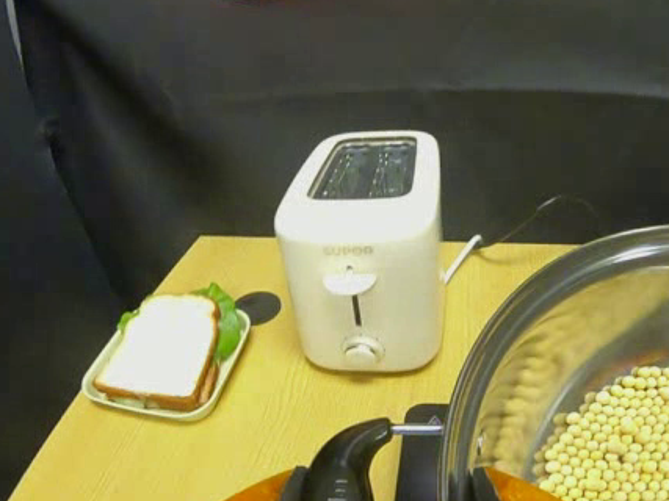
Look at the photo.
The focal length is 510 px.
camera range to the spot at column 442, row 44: 55 centimetres
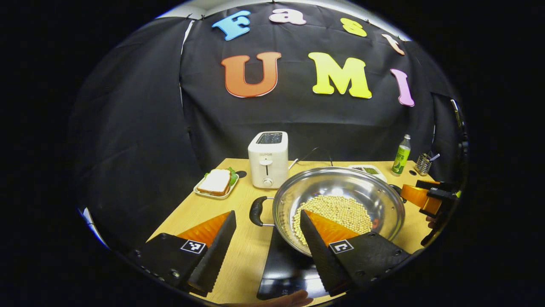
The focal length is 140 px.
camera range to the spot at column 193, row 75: 53 centimetres
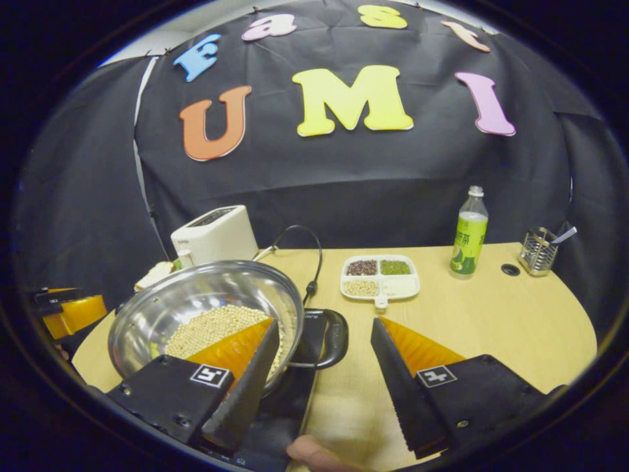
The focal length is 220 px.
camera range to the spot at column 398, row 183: 57 centimetres
